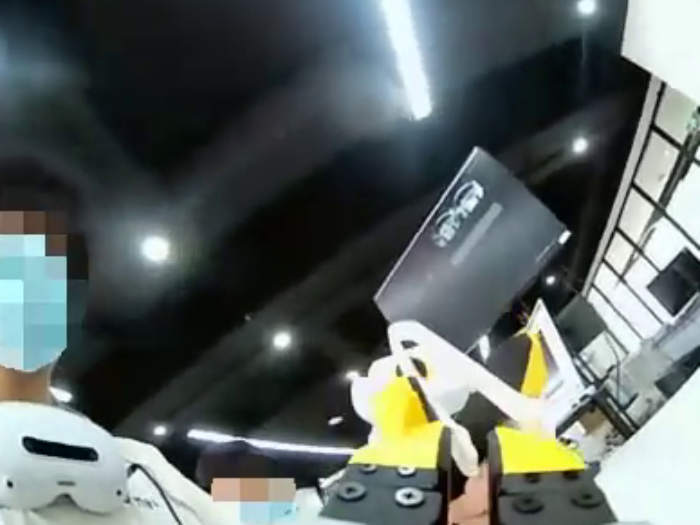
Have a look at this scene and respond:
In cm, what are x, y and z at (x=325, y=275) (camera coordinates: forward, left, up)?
(305.4, 19.8, -10.1)

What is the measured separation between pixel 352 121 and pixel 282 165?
0.51 m

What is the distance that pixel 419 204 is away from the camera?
2909 mm

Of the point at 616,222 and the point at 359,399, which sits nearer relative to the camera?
the point at 359,399

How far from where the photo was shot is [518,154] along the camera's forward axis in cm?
287.3

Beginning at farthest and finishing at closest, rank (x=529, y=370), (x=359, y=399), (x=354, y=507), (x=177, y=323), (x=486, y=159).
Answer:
1. (x=177, y=323)
2. (x=486, y=159)
3. (x=359, y=399)
4. (x=529, y=370)
5. (x=354, y=507)

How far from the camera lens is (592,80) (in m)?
2.47

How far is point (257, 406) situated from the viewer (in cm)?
387.5

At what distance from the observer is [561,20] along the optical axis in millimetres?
2015

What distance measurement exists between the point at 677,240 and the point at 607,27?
98.86 inches

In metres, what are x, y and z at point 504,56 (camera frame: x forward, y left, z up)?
(2.175, -0.973, 1.433)

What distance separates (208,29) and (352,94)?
0.96 meters

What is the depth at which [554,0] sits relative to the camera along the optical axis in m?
1.88

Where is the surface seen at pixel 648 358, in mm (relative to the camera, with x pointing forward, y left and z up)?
(2850, -2910, -1020)

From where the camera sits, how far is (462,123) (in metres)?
2.49

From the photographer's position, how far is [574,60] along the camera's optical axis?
90.61 inches

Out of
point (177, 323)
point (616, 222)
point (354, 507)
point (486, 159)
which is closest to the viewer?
point (354, 507)

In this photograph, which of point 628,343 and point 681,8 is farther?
point 628,343

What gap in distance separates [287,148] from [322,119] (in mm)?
269

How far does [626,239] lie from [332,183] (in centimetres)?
381.5

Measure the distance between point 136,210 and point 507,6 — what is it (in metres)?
2.66

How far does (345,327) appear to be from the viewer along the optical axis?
11.693 ft

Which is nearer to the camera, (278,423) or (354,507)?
(354,507)
